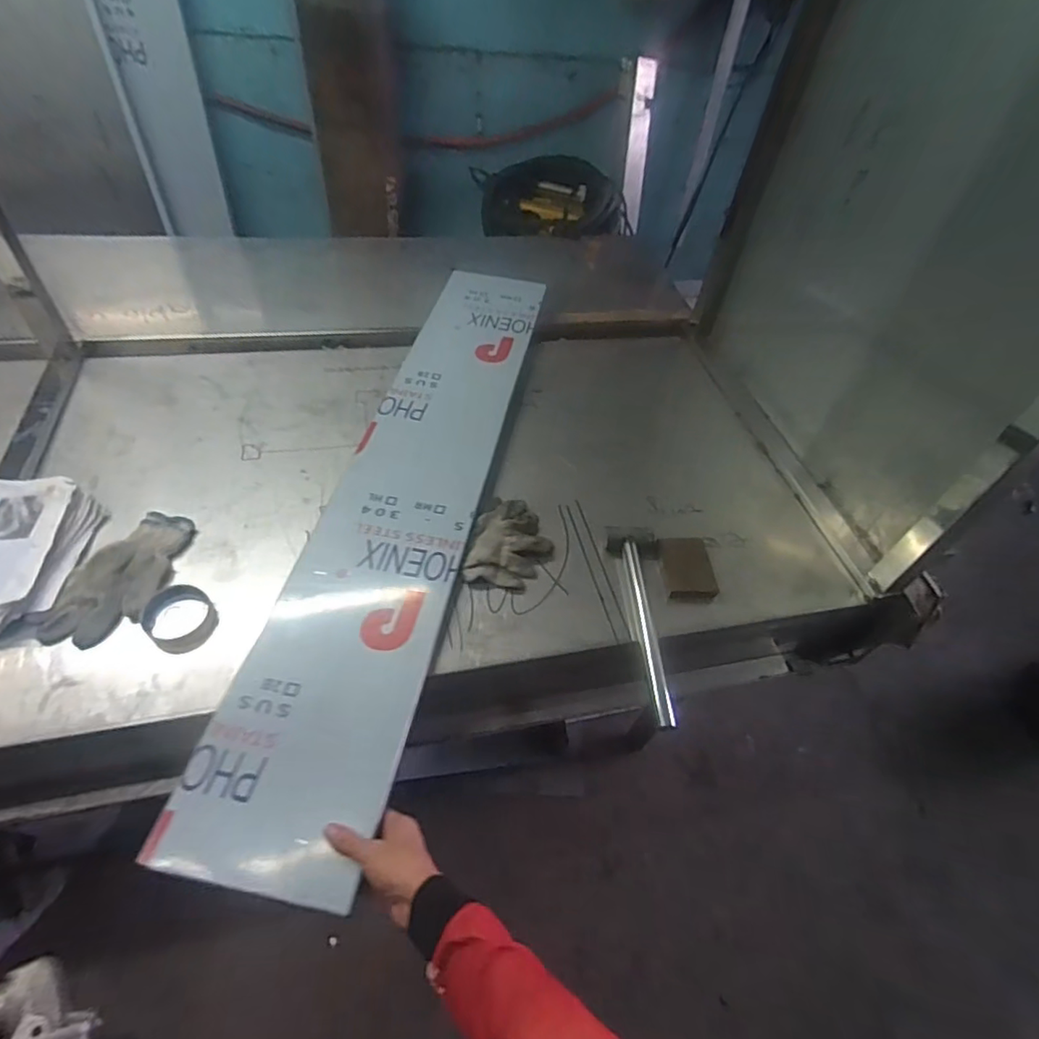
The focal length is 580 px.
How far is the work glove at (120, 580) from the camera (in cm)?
76.4
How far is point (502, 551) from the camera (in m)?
0.847
